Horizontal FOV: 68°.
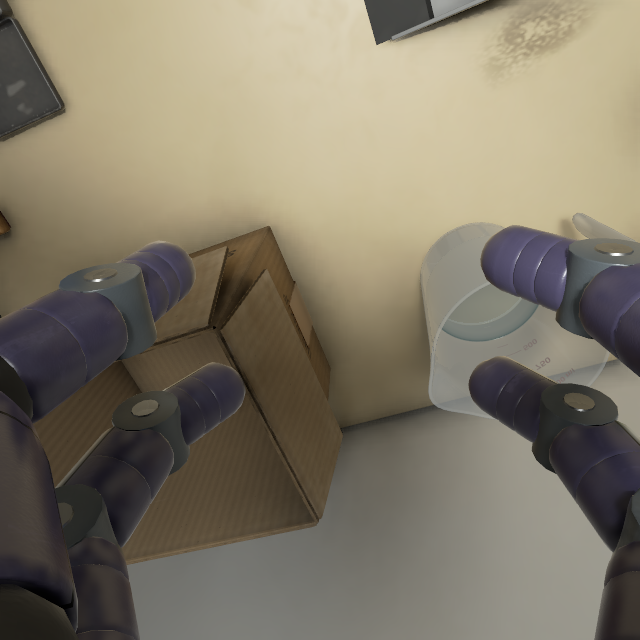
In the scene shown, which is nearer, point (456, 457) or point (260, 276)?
point (260, 276)

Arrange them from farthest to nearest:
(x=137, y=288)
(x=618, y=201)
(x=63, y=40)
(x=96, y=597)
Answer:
(x=618, y=201) > (x=63, y=40) > (x=137, y=288) > (x=96, y=597)

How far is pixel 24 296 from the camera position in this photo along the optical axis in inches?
19.66

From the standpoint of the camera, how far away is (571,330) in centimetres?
11.7

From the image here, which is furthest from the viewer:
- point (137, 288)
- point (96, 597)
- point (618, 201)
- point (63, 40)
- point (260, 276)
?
point (618, 201)

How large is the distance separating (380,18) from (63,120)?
0.921 feet

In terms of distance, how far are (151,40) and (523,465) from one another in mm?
477

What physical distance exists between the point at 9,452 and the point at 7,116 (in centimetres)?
46.2

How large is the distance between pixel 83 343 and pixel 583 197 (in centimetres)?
43.9

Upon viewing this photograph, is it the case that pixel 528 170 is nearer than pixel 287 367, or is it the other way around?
pixel 287 367

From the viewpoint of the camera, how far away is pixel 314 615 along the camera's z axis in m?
0.373

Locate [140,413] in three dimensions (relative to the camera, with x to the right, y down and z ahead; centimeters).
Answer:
(-5.2, 2.7, 13.9)

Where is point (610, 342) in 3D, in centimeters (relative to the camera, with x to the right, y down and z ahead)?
(6.1, 0.5, 10.0)

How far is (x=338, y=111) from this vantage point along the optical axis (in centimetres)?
39.8

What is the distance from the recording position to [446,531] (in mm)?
395

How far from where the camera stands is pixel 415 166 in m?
0.415

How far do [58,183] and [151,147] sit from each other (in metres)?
0.099

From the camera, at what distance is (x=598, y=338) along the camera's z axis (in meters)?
0.105

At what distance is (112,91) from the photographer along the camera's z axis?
0.402m

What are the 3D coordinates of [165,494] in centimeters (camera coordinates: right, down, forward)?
(-13.8, 15.6, 42.6)

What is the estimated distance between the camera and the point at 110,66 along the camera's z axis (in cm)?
39.3

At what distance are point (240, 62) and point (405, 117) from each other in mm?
142

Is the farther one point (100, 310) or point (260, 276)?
point (260, 276)
